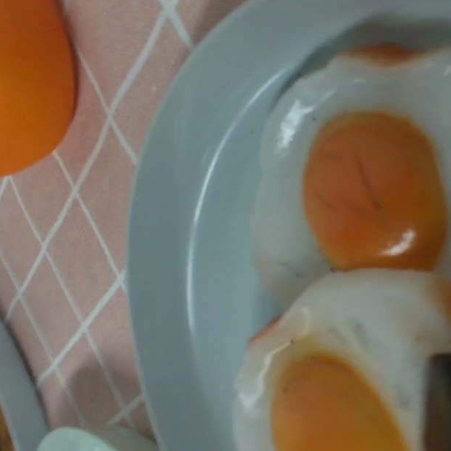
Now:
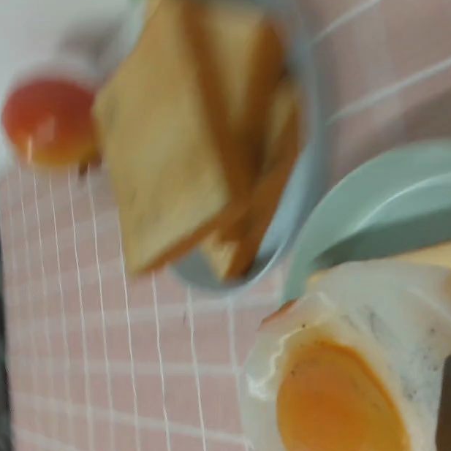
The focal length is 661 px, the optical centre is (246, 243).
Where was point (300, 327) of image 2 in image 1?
moved
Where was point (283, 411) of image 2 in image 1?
moved
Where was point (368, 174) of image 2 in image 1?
[49, 445]
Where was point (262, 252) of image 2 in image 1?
out of view
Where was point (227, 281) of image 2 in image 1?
out of view
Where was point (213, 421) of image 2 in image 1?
out of view
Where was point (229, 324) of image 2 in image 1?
out of view
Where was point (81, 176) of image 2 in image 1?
out of view
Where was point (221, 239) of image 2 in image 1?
out of view
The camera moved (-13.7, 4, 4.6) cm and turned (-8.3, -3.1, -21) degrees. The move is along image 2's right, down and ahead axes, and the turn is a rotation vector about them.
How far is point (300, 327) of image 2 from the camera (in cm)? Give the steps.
Match in image 1: it moved, so can't triangulate
Depth ~ 15.2 cm
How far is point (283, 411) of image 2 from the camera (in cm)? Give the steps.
Match in image 1: it moved, so can't triangulate
Depth ~ 16.0 cm
